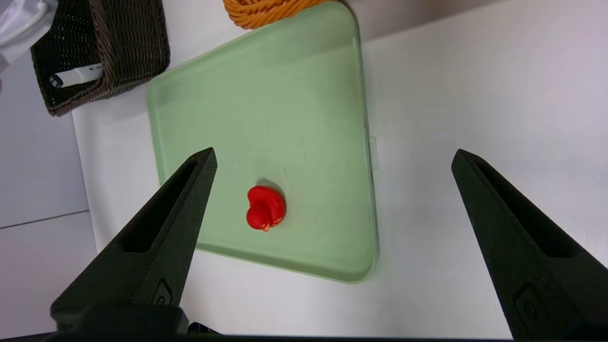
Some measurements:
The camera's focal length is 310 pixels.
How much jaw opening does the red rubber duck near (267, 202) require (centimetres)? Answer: 4.0 centimetres
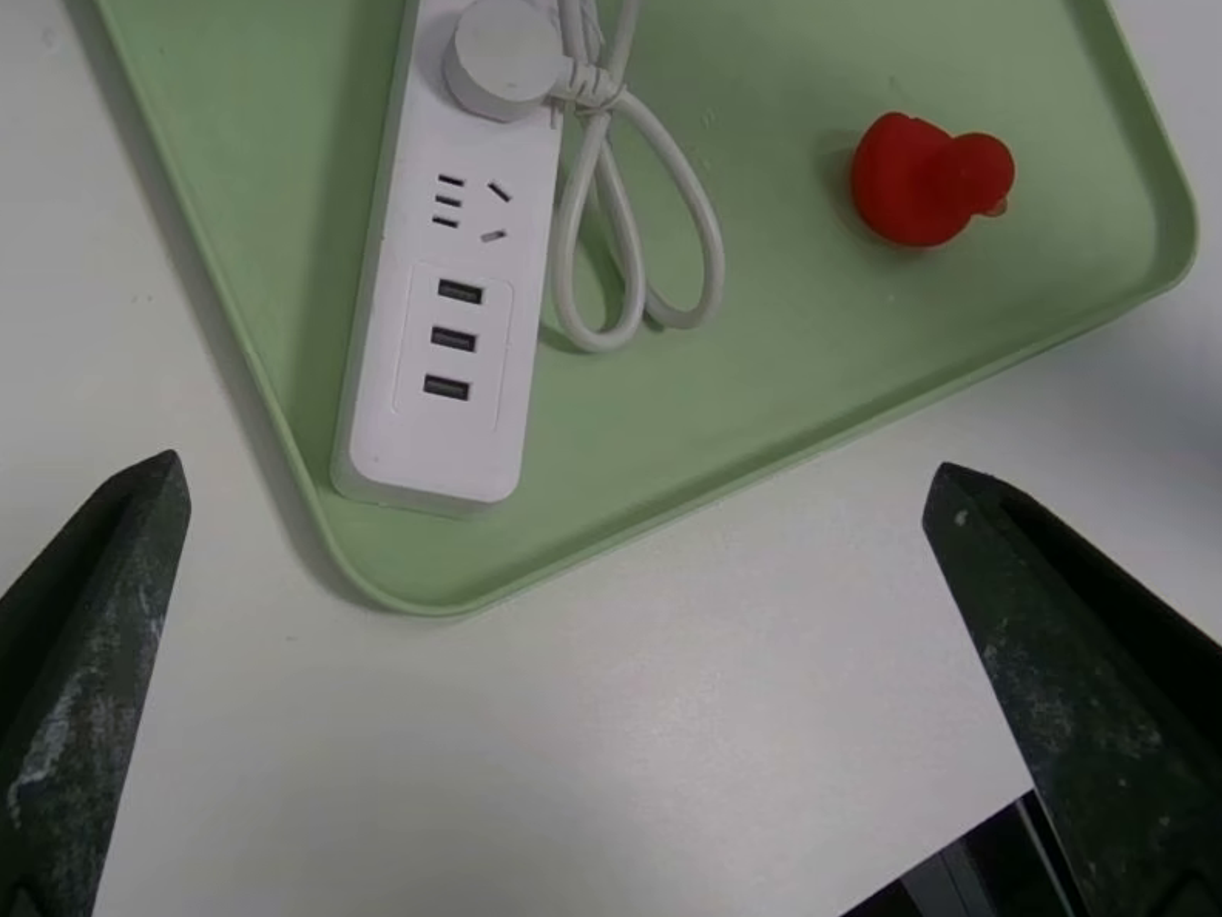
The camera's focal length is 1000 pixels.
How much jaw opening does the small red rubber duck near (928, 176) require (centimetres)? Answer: 5.1 centimetres
